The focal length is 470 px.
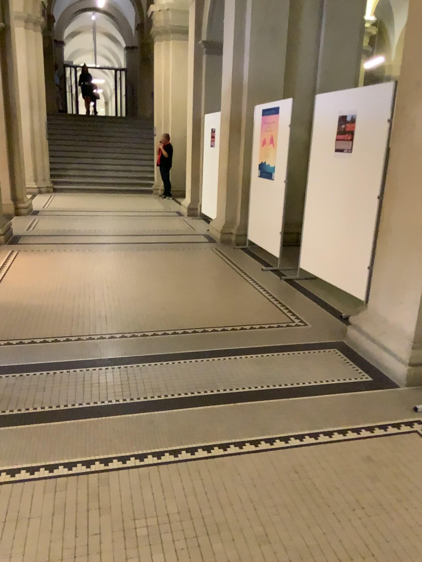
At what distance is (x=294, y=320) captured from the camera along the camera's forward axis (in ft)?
12.8

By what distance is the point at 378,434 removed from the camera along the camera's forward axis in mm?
2408

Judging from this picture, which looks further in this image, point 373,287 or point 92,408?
point 373,287

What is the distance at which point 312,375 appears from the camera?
3037 millimetres

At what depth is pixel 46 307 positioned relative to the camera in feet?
13.3

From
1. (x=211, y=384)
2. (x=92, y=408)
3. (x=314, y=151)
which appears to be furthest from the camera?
(x=314, y=151)

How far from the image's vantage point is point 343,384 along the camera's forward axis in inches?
115

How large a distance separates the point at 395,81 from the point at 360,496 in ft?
8.40

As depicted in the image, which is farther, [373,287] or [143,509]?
[373,287]

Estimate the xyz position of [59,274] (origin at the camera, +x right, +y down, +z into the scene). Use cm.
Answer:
(-161, 0, 498)

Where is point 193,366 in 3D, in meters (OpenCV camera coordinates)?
(-0.11, 0.61, 3.12)

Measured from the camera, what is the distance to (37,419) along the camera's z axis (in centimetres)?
241

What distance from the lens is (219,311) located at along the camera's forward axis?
408 cm

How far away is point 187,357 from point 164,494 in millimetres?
1334

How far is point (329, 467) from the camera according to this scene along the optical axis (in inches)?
85.0

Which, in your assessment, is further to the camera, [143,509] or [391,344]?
[391,344]

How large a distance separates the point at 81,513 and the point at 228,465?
26.3 inches

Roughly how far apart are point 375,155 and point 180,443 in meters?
2.87

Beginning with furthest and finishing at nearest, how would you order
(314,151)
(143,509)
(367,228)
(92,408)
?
(314,151)
(367,228)
(92,408)
(143,509)

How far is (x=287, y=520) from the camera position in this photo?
6.06ft

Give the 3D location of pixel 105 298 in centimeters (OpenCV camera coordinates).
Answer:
(-96, 22, 430)

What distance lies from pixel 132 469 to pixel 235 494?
47 cm

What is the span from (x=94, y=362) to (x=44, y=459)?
3.30ft
